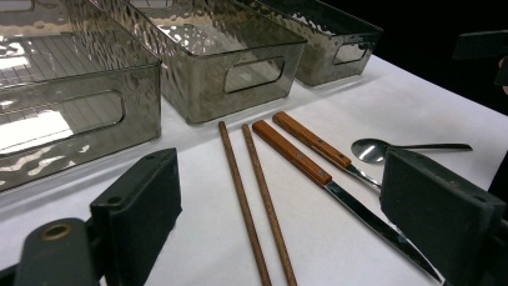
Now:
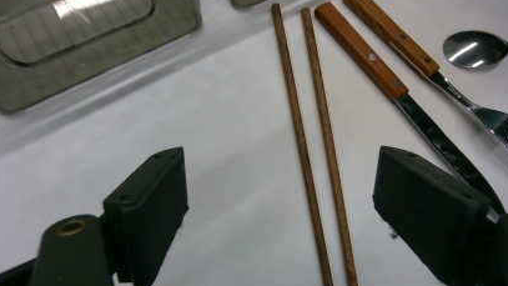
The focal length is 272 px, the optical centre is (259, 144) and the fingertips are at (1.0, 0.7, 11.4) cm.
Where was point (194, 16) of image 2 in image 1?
[154, 129]
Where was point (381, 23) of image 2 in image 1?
[303, 133]
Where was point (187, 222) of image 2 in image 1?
out of view
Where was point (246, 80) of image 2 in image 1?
[198, 175]
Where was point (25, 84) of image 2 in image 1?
out of view
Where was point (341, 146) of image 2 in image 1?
[284, 224]
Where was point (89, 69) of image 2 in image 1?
[50, 167]
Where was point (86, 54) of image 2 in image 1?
[49, 153]
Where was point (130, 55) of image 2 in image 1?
[92, 156]
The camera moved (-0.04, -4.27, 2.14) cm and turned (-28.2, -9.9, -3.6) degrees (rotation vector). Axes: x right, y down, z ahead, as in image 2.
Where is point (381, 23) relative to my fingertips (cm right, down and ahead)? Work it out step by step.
In image 1: (303, 133)
Lens distortion: small
Without the rotation = (303, 133) rotated by (28.2, 9.9, 3.6) degrees = (371, -16)
Disparity in y = -16 − 23 = -39 px
Pixels from centre = -16 − 144 = -160 px
Depth = (focal length × move down − pixels from centre × move ahead) ÷ disparity = (272 × (-4.27) − (-160) × 2.14) ÷ (-39) = (-1161.44 − (-342.4)) ÷ (-39) = -819.04 ÷ (-39) = 21.0 cm
Right of the camera = (x − centre x) × depth ÷ focal length = (381 − 259) × 21.0 ÷ 272 = 9.4 cm
Down from the camera = (y − centre y) × depth ÷ focal length = (23 − 144) × 21.0 ÷ 272 = -9.3 cm
From the fingertips = (right, down, depth) − fingertips = (9.4, -9.3, 21.0) − (1.0, 0.7, 11.4) = (8.4, -10.0, 9.6) cm
If I closed now, would that point be between the fingertips? no
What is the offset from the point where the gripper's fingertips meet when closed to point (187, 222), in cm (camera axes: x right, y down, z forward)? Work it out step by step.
In image 1: out of view, so can't triangulate
Depth ≈ 16.1 cm
Right of the camera = (x − centre x) × depth ÷ focal length = (187 − 259) × 16.1 ÷ 272 = -4.3 cm
Down from the camera = (y − centre y) × depth ÷ focal length = (222 − 144) × 16.1 ÷ 272 = 4.6 cm
From the fingertips = (right, down, depth) − fingertips = (-4.3, 4.6, 16.1) − (1.0, 0.7, 11.4) = (-5.3, 3.9, 4.7) cm
If I closed now, would that point be between the fingertips? no
